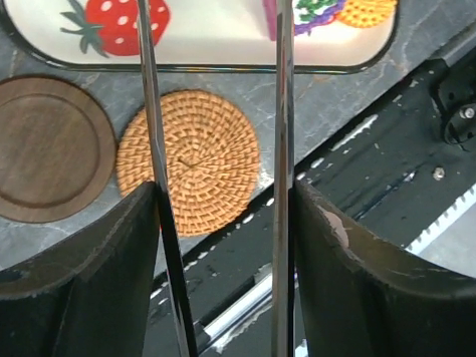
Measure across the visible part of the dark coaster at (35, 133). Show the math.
Actual size ≈ 8.7 cm
Edge pixels: (36, 77), (36, 222)
Size in the image = 222 − 77 = 145 px
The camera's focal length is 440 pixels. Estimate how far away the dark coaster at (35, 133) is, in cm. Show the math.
Depth = focal length × actual size ÷ size in the image = 440 × 8.7 ÷ 145 = 26.4 cm
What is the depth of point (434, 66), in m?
0.350
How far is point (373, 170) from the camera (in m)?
0.343
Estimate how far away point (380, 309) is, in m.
0.062
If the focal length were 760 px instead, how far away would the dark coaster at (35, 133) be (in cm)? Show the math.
Depth = focal length × actual size ÷ size in the image = 760 × 8.7 ÷ 145 = 45.6 cm
